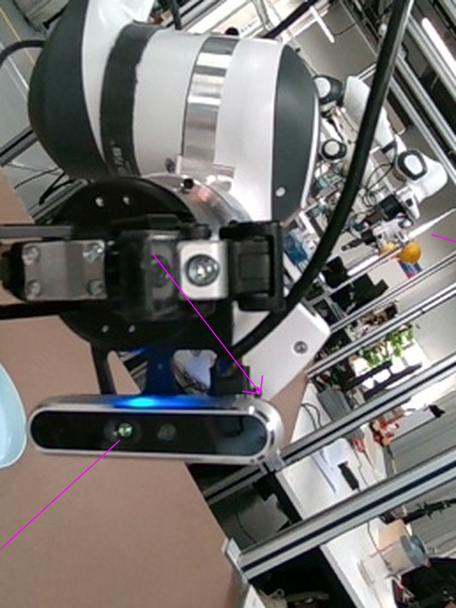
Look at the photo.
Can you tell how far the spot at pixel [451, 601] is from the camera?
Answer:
2.270 m
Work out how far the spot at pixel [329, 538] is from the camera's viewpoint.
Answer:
1.194 m
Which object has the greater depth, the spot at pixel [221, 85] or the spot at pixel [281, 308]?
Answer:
the spot at pixel [221, 85]
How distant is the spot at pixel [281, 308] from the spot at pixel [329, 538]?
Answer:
1.053 m
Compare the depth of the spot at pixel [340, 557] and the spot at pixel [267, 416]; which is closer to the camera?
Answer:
the spot at pixel [267, 416]
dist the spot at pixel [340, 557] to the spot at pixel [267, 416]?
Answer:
1.852 m
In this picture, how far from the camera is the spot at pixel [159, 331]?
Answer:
0.263 m
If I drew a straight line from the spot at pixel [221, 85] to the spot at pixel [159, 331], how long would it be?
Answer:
0.143 m
